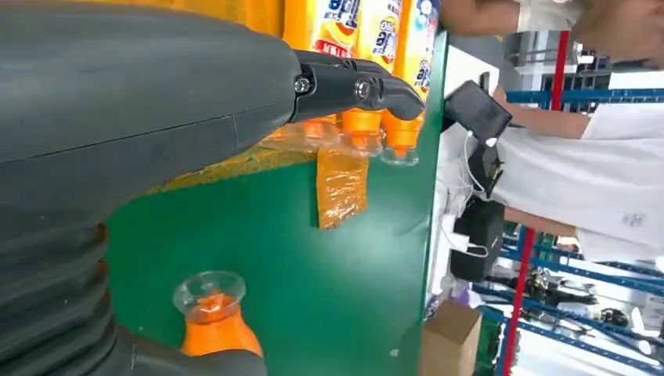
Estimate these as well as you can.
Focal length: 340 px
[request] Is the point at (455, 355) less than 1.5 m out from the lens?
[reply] Yes.
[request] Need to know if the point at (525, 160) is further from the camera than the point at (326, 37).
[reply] Yes.
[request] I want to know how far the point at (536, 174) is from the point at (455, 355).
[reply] About 0.597 m.
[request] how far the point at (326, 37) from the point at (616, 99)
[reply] About 2.040 m.
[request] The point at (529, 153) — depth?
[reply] About 1.030 m.
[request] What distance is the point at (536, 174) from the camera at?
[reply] About 1.029 m.
